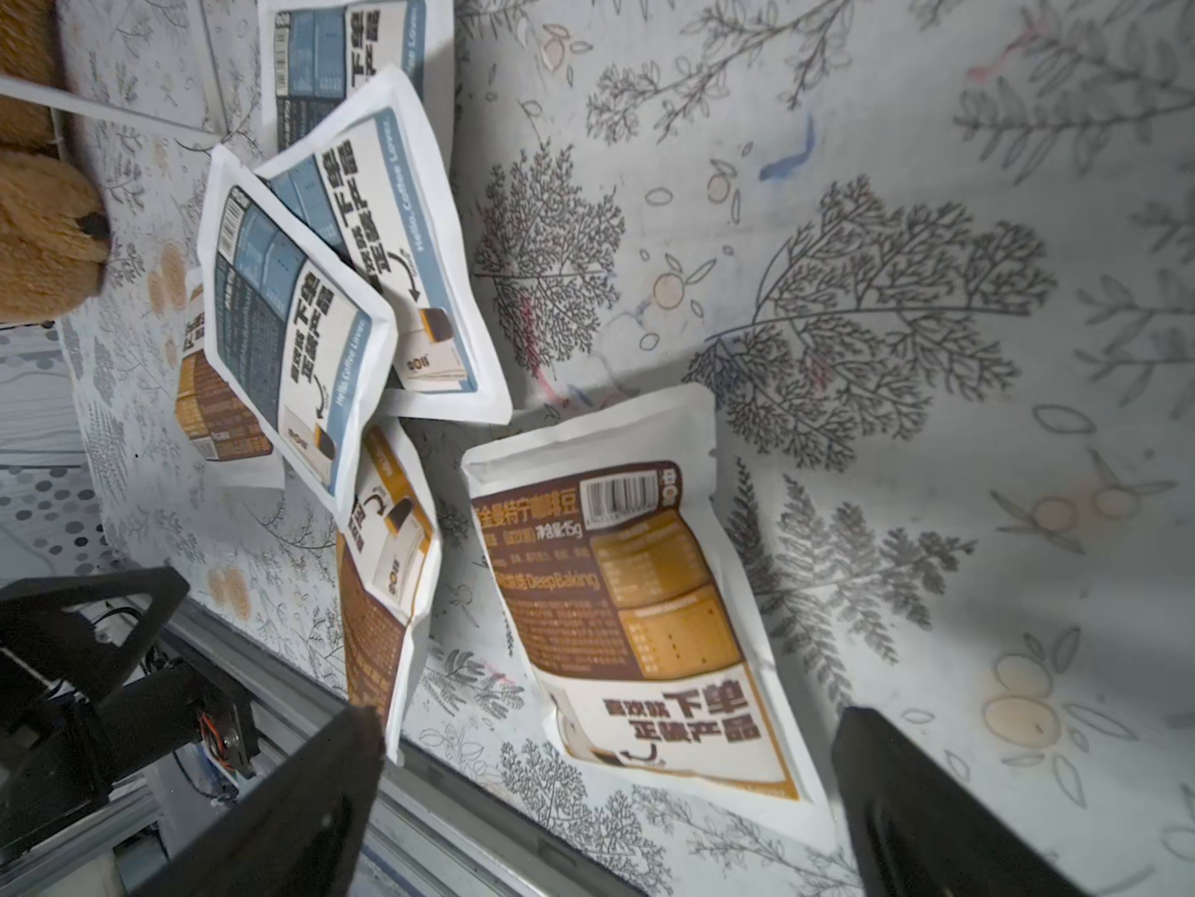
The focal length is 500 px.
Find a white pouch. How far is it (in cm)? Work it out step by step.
Pixel: (632, 611)
Endpoints: (582, 416), (689, 792)
Apparent span = √((689 − 582)² + (792 − 416)²) = 391 px
Physical span ≈ 10.9 cm
Distance from the camera = focal length × physical span ÷ apparent span = 500 × 10.9 ÷ 391 = 13.9 cm
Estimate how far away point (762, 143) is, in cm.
11.7
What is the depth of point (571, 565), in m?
0.14
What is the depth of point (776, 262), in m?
0.12
